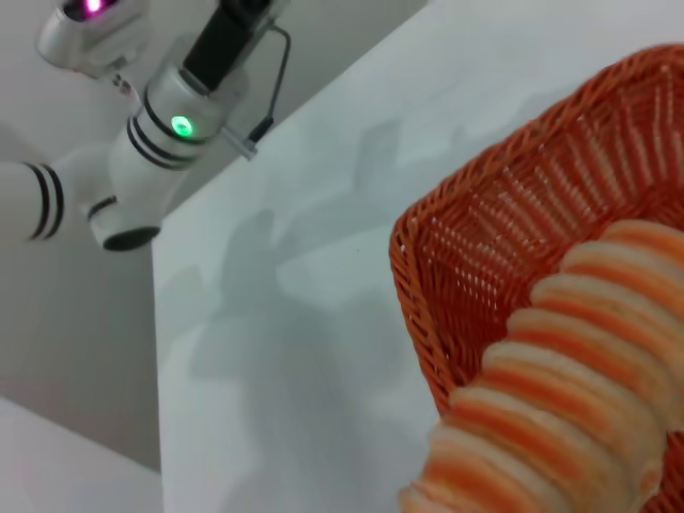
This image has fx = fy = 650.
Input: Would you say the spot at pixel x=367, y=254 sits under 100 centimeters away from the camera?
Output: Yes
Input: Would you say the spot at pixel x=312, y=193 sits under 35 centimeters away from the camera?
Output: No
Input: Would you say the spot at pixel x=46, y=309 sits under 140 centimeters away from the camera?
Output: Yes
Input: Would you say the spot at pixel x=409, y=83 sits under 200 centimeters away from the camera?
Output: Yes
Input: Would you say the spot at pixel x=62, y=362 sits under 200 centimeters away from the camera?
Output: Yes
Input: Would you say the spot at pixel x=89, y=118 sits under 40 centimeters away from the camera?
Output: No
